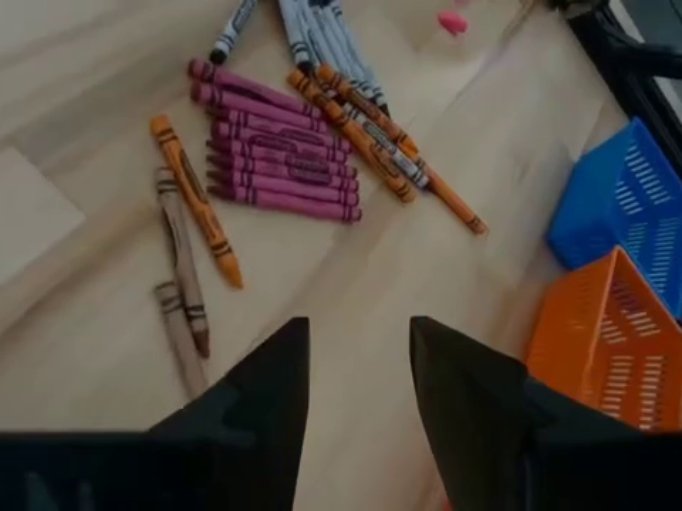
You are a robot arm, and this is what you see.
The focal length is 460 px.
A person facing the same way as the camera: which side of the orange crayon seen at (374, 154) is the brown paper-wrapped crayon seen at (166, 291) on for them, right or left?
Left.
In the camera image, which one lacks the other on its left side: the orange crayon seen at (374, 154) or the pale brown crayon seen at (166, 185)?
The pale brown crayon.
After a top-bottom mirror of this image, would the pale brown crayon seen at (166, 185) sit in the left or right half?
Left.
